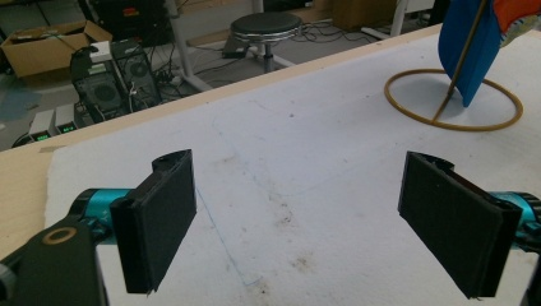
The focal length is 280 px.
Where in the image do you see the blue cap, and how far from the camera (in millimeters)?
[471, 54], 303 millimeters

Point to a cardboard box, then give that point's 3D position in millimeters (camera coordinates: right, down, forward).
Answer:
[38, 43], at (-1537, -723, 1830)

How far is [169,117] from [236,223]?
192mm

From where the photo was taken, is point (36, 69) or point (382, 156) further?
point (36, 69)

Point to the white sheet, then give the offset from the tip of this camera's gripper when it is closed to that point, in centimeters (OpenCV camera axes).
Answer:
(318, 166), offset (3.7, 0.7, 15.6)

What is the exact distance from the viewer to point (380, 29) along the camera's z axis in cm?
249.3

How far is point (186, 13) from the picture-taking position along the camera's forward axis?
179.5cm

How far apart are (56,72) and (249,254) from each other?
2.432 metres

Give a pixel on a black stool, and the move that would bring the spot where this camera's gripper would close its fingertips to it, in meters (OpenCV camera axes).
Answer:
[266, 29], offset (-0.023, -0.486, 0.966)

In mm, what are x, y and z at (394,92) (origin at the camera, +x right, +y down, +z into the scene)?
(171, -81, 374)

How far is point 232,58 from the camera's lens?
2226 mm

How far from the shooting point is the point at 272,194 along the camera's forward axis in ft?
0.798

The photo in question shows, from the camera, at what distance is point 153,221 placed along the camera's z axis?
71mm

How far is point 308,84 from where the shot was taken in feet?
1.325

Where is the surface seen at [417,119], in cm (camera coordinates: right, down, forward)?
(17.3, -3.8, 32.0)

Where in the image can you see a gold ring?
[408,114]

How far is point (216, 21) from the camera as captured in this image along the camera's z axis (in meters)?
1.888

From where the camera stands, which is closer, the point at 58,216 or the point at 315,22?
the point at 58,216

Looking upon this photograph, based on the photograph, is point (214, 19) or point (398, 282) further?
point (214, 19)

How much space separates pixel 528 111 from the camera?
1.071 ft

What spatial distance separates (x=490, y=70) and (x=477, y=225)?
0.474m

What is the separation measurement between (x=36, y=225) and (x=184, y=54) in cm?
159.9
